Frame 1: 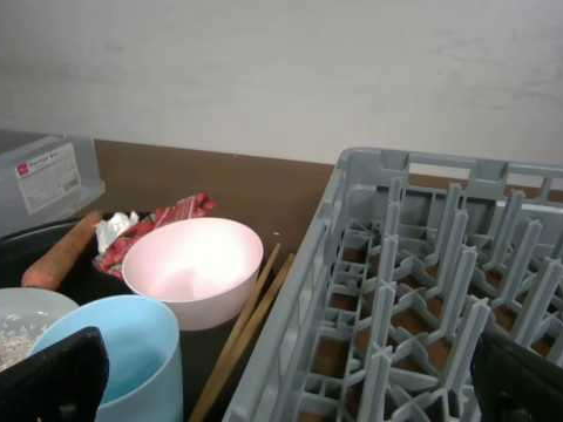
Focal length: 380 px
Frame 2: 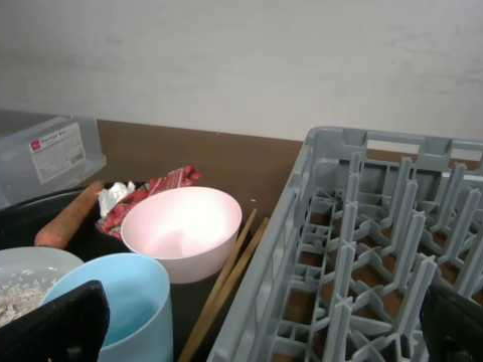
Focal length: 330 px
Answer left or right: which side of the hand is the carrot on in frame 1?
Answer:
Left
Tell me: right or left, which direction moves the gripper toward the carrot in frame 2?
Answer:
Left
